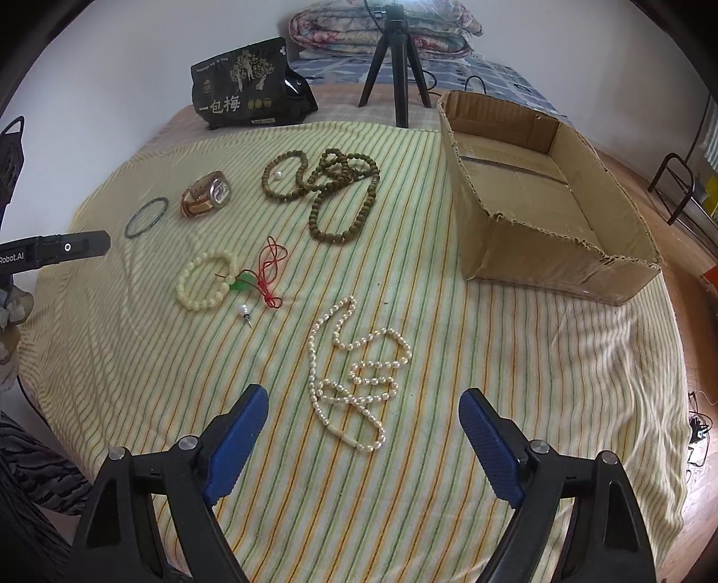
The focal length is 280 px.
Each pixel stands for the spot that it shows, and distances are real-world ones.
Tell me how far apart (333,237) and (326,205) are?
0.144ft

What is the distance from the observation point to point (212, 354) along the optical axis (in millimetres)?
166

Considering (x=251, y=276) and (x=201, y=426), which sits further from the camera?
(x=251, y=276)

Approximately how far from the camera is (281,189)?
24.4 cm

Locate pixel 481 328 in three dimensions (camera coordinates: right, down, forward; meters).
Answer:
(0.077, 0.010, 0.164)

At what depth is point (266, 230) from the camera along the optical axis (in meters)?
0.216

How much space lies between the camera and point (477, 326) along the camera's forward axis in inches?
6.49

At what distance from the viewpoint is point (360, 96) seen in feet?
1.267

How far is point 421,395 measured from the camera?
0.149m

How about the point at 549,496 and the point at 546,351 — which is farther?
the point at 546,351

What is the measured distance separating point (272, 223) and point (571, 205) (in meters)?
0.304

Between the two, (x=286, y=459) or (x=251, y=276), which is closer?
(x=286, y=459)

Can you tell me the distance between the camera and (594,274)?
13.2 centimetres

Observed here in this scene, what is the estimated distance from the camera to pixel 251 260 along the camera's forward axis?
203 mm

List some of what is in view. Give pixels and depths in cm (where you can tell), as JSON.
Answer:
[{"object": "loose pearl pin", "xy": [244, 311], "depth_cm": 17.8}, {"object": "pearl necklace", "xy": [354, 376]}, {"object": "blue bangle", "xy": [145, 216]}, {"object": "black tripod", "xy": [394, 58]}, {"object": "orange-strap watch", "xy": [207, 194], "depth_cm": 22.5}, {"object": "black snack bag", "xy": [251, 84]}]

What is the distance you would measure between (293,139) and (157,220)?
0.197 m

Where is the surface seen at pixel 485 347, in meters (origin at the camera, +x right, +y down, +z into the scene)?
(0.077, 0.022, 0.158)

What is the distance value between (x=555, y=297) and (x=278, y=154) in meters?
0.323
